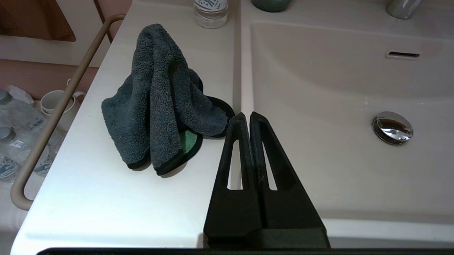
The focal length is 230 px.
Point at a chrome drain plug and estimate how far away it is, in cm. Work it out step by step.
Position in the image: (393, 128)
Endpoints: (378, 114), (406, 141)
Apparent span = sqrt((406 - 378)^2 + (141 - 114)^2) = 39 px
True span ≈ 6.1 cm
Depth = focal length * true span / apparent span = 230 * 6.1 / 39 = 36.0 cm
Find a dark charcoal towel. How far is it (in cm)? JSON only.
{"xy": [160, 105], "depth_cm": 23.3}
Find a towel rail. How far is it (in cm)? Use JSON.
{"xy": [21, 201], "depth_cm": 25.2}
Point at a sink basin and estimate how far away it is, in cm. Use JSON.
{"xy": [330, 80], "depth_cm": 44.0}
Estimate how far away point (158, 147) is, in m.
0.244
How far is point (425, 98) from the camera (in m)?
0.441
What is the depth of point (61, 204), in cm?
24.2
